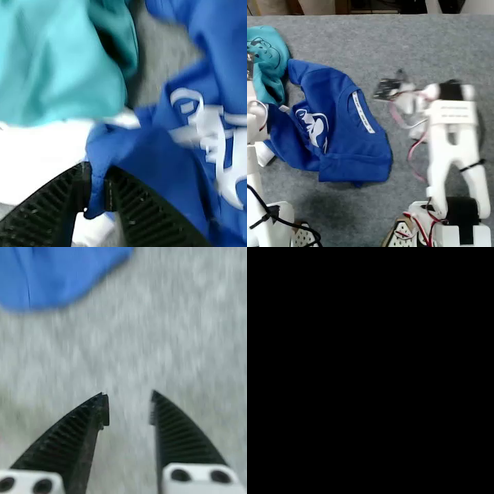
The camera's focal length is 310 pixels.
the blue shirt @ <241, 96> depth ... 7.8 inches.
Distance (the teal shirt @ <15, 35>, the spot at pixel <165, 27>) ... 5.2 inches.
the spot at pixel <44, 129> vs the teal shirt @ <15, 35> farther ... The spot at pixel <44, 129>.
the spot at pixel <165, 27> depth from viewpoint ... 10.4 inches.
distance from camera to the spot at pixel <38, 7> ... 7.3 inches.
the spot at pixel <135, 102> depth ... 10.1 inches.
